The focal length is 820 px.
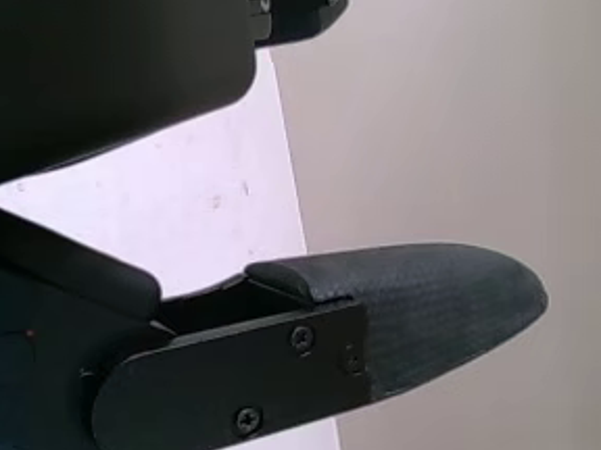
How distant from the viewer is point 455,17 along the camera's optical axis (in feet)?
1.85

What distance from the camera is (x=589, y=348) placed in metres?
0.62

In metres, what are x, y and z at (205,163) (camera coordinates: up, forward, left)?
(0.034, 0.460, 0.054)

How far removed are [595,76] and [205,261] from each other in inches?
11.32

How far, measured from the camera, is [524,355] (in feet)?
2.07

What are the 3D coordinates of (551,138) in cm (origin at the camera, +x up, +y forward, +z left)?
(5.7, 57.6, -16.5)

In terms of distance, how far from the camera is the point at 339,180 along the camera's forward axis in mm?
611

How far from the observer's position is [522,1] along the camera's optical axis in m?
0.55

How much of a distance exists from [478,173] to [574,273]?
99 mm

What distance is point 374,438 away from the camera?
679 mm

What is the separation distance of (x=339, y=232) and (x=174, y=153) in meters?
0.23

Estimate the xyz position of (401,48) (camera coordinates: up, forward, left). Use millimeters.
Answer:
(118, 575, -66)

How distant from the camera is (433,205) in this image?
0.60 meters

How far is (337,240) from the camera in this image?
0.63 meters

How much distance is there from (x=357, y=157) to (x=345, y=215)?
45 mm

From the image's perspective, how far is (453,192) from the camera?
1.968 ft
